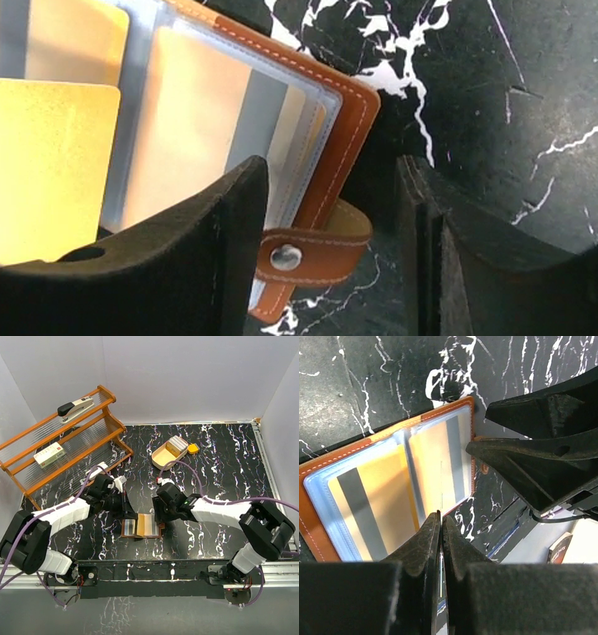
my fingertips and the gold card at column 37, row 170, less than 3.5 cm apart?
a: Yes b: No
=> b
